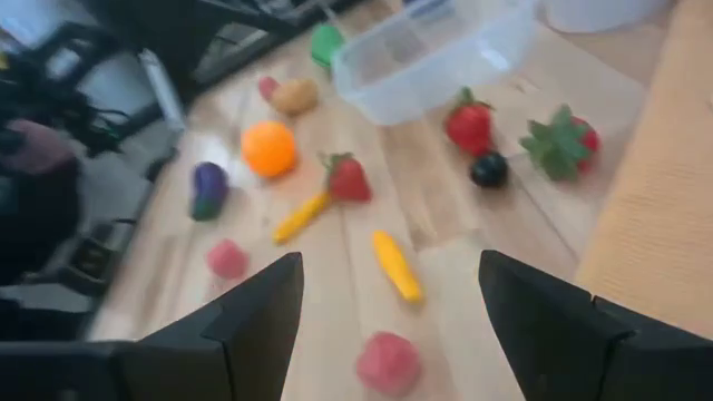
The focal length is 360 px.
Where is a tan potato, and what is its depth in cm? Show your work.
Position in the image: (293, 99)
Edges: (274, 107), (316, 86)
Size in the image = √((316 - 274)² + (107 - 86)²) = 47 px
Actual size ≈ 5.7 cm
Distance from the camera = focal length × actual size / size in the image = 360 × 5.7 / 47 = 43.7 cm
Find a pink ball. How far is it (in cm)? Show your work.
Position in the image: (390, 361)
Edges: (363, 351), (417, 378)
Size in the image = √((417 - 363)² + (378 - 351)²) = 60 px
Actual size ≈ 3.0 cm
Distance from the camera = focal length × actual size / size in the image = 360 × 3.0 / 60 = 18.0 cm
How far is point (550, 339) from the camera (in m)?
0.073
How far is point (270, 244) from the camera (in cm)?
30.5
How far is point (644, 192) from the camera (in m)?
0.180
